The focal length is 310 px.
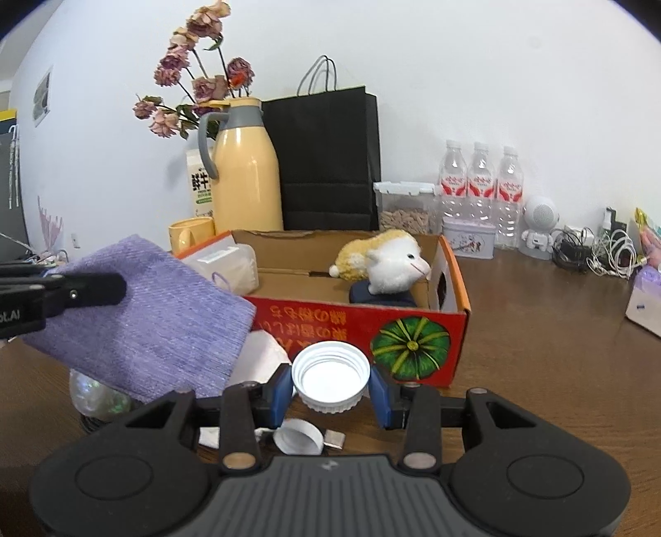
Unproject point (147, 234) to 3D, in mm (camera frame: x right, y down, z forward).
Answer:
(-691, -239, 994)

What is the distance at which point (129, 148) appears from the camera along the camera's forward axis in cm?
86.6

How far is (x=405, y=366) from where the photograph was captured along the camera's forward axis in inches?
8.91

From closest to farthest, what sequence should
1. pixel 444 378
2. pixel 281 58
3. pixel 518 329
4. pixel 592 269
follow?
pixel 444 378
pixel 518 329
pixel 592 269
pixel 281 58

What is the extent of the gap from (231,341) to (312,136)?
1.700 ft

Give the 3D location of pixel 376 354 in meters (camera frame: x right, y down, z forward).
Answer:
(0.034, 0.043, 0.228)

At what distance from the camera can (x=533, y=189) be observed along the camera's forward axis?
0.542 meters

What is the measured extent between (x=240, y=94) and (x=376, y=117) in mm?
297

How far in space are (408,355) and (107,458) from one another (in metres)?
0.205

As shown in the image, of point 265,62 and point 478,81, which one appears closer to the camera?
point 478,81

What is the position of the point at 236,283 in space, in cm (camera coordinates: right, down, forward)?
(-12.0, -1.9, 37.7)

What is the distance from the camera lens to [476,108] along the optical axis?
20.31 inches

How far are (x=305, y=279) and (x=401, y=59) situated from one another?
0.546 metres

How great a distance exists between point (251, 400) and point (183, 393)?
23 millimetres

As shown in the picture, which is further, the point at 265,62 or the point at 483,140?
the point at 265,62

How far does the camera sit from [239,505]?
4.3cm

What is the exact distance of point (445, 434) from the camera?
0.187 m

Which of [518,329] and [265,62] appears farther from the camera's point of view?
[265,62]

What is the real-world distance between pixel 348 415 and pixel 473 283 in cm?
30.9

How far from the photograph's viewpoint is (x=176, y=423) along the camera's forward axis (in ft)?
0.223

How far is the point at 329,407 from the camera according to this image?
5.15 inches

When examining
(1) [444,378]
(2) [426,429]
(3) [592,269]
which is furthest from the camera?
(3) [592,269]

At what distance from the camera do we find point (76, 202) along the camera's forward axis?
1.106 m
